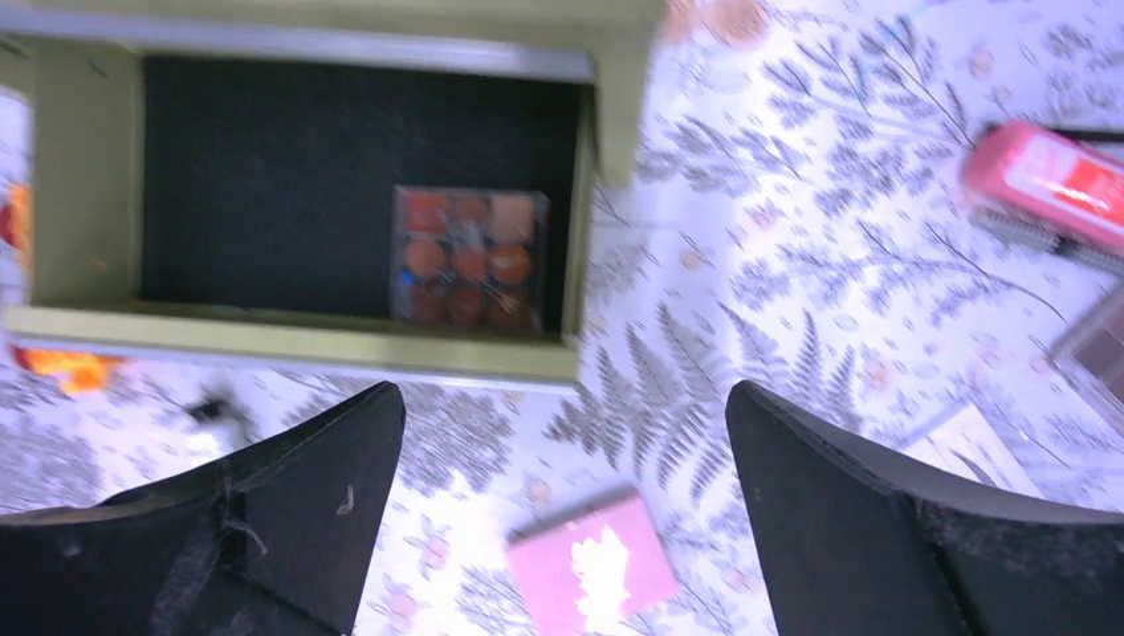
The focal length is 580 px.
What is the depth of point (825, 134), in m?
0.284
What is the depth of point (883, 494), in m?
0.077
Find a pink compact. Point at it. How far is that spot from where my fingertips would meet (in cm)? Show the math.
Where the fingertips would meet: at (564, 395), depth ≈ 14.9 cm
Pink compact: at (591, 569), depth ≈ 27.8 cm
Forward = object depth - fingertip depth = 27.8 - 14.9 = 12.9 cm
Right of the fingertips ≈ 1.3 cm
Down from the fingertips ≈ 10.1 cm
Total distance = sqrt(forward^2 + right^2 + down^2) = sqrt(12.9^2 + 1.3^2 + 10.1^2) = 16.4 cm
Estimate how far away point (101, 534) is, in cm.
5.4
